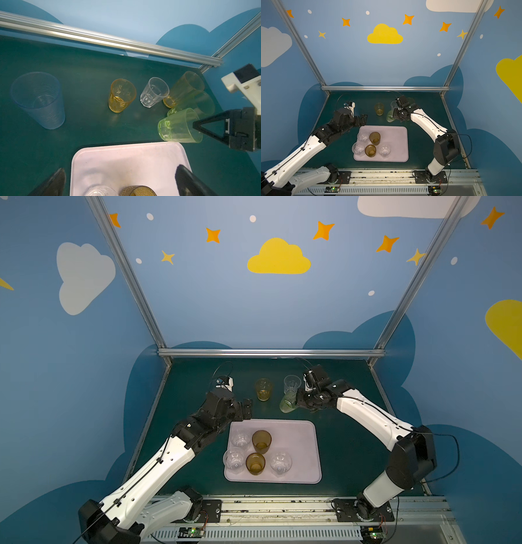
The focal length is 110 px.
How far does pixel (164, 83) sit from pixel (45, 97) (metres)? Number only.
=> 0.383
How far does pixel (124, 43) lie from the point of view of this shot (metres)? Number only.
=> 0.487
How far does the camera sit from pixel (133, 82) (metres)? Number only.
=> 0.494
How far off is pixel (167, 106) from whoever took this picture (metres)? Number only.
=> 0.494
